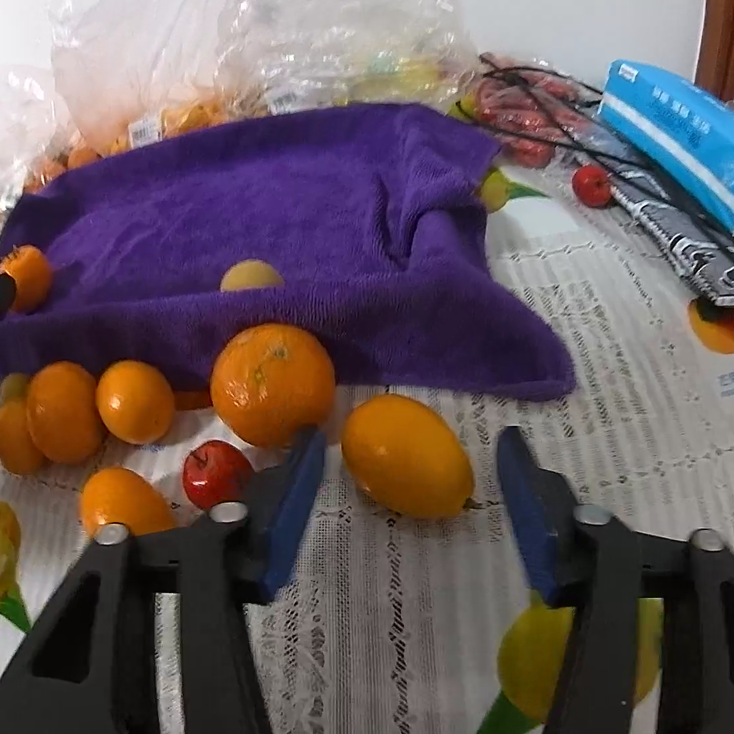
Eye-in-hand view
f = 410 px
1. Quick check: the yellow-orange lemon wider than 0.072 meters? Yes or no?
No.
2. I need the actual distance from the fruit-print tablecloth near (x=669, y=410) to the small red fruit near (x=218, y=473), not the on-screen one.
0.164 meters or so.
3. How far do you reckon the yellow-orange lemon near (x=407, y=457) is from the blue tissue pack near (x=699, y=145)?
Straight line: 0.258 meters.
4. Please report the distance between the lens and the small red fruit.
Estimated at 0.111 meters.
